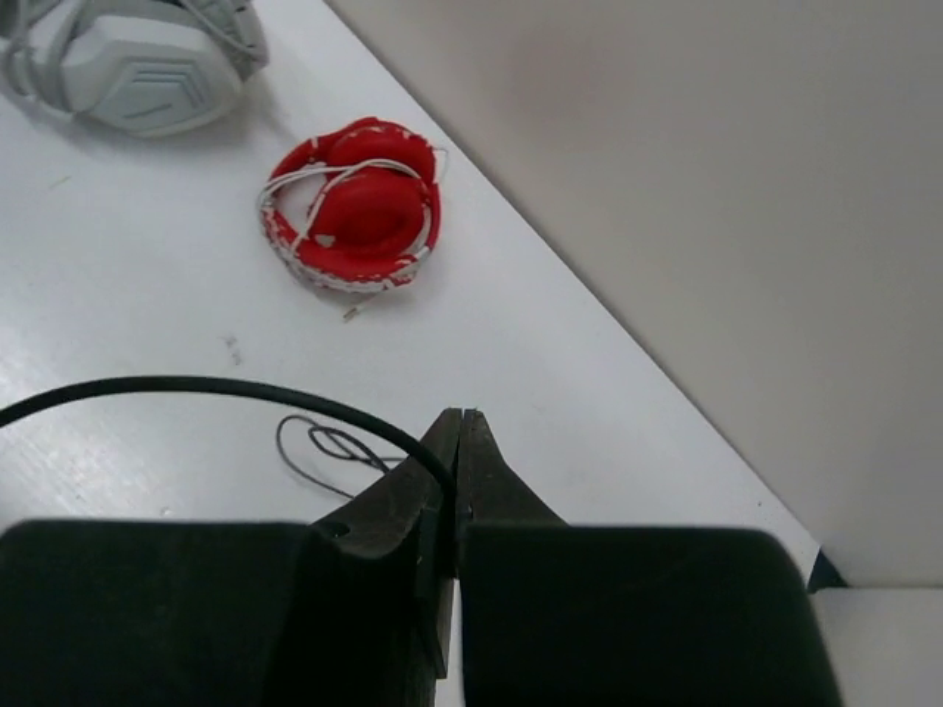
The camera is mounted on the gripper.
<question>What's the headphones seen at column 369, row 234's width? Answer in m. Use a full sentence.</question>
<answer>From the image, the width of the headphones seen at column 369, row 234 is estimated at 0.145 meters.</answer>
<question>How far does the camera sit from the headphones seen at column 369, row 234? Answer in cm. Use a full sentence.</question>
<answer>The headphones seen at column 369, row 234 appears at a camera distance of 46.8 centimeters.</answer>
